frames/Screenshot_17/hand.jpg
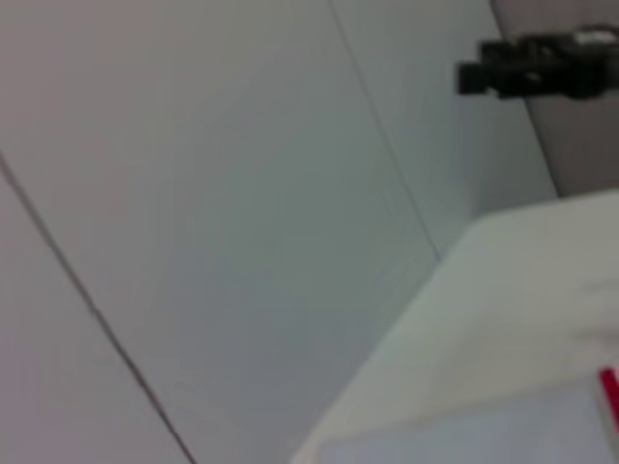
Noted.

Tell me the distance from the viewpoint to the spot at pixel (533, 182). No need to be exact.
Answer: Estimated at 85 cm.
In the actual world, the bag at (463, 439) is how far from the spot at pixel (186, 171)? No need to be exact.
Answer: That's roughly 27 cm.
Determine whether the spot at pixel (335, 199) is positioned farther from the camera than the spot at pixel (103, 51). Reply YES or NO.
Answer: YES
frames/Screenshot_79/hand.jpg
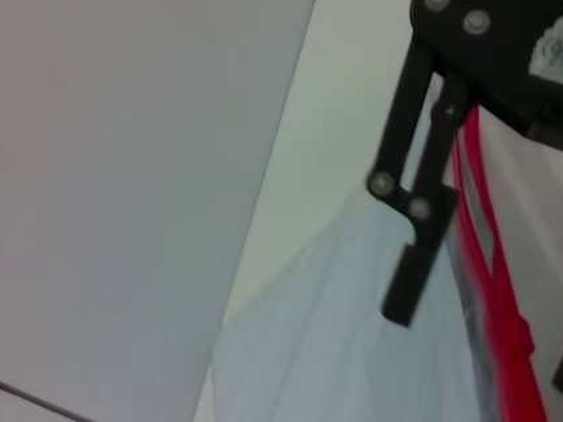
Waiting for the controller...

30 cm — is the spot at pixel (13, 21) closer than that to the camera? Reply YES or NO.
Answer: NO
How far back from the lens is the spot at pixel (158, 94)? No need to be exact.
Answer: Around 49 cm.
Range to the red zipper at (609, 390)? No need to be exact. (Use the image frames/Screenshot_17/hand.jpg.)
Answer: That's 38 cm.
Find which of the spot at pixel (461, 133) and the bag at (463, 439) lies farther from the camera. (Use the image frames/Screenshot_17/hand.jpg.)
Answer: The spot at pixel (461, 133) is further away.
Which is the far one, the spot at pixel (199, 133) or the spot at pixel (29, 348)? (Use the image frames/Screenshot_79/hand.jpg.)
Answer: The spot at pixel (199, 133) lies farther out.
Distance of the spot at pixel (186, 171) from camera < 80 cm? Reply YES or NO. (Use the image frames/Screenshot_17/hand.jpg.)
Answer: YES
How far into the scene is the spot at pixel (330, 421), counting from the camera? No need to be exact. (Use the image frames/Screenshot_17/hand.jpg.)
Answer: 50 cm.
